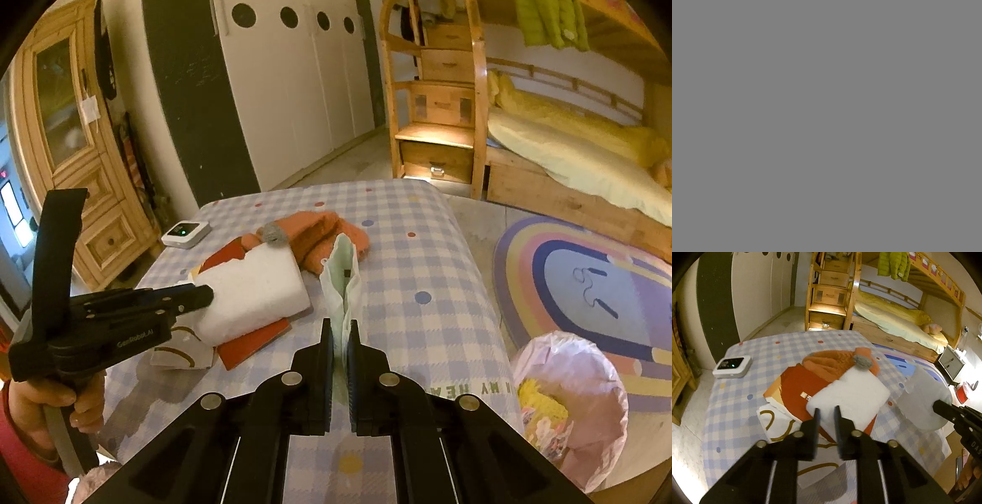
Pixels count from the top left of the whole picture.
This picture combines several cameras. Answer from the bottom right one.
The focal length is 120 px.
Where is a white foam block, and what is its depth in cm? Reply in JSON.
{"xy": [850, 393], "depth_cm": 13.8}
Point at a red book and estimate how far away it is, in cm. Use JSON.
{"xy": [798, 392], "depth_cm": 16.3}
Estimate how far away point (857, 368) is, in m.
0.158
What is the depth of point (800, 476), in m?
0.096
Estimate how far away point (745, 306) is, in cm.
79.3
